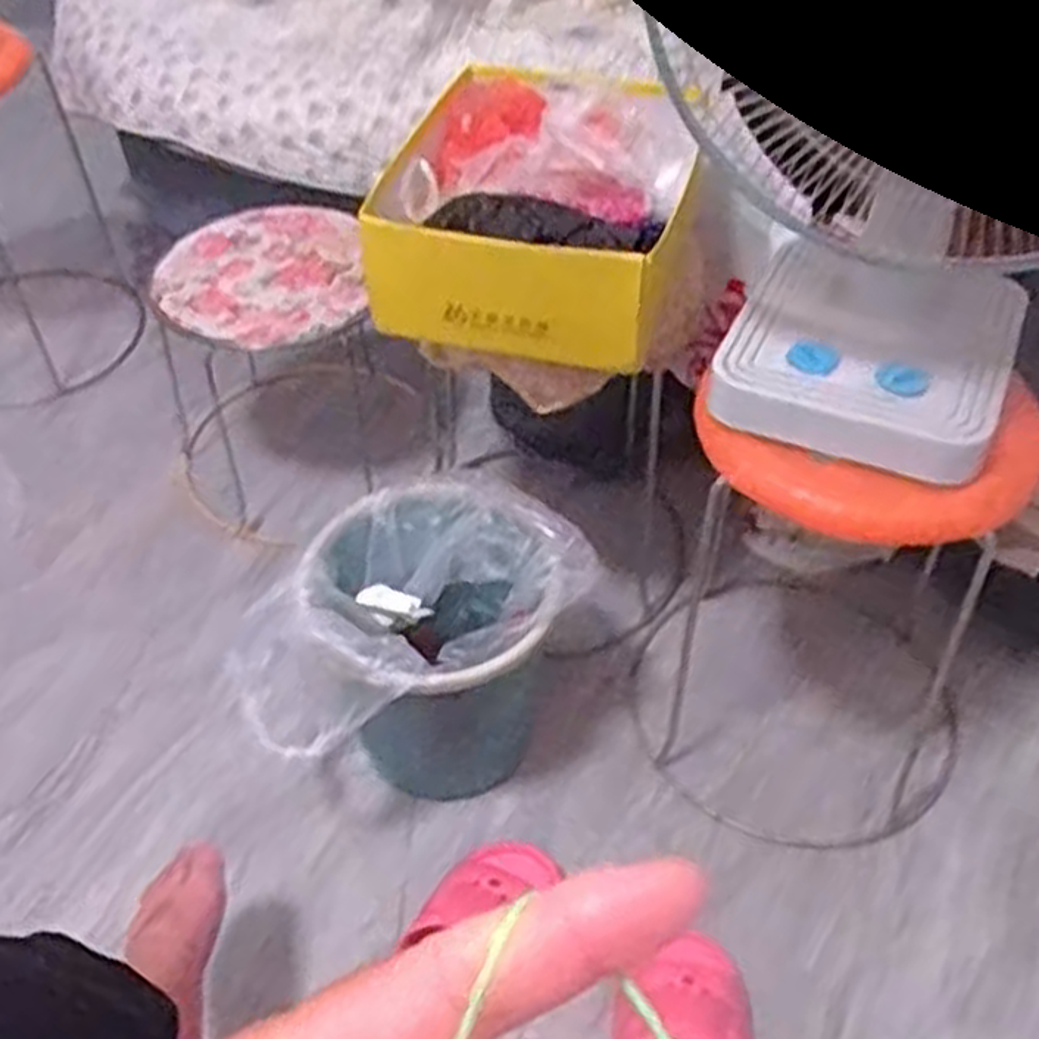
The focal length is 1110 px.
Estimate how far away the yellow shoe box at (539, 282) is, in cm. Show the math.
Endpoints: (358, 217), (700, 217)
Actual size ~ 33.2 cm
Apparent size = 700 - 358 = 342 px
Distance = focal length * actual size / apparent size = 1110 * 33.2 / 342 = 107.8 cm
